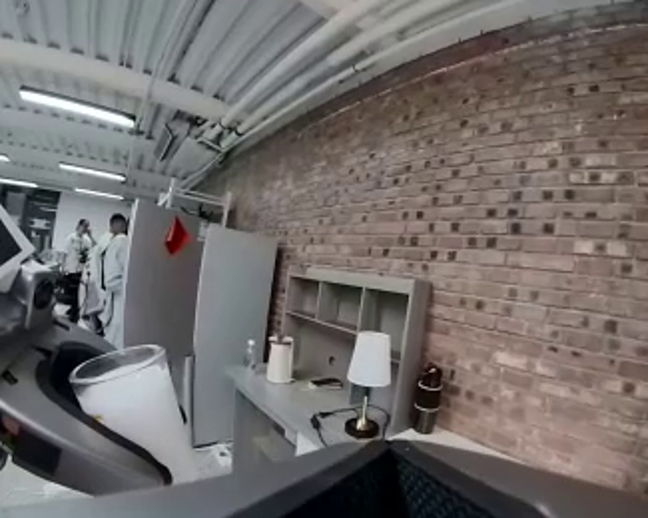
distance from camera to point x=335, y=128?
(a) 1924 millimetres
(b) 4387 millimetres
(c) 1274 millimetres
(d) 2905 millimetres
a

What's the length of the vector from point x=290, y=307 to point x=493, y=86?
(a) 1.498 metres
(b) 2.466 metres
a

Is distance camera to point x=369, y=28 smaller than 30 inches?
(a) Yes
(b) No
b

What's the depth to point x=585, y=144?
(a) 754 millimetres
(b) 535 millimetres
a

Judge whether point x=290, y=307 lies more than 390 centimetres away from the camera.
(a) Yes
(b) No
b

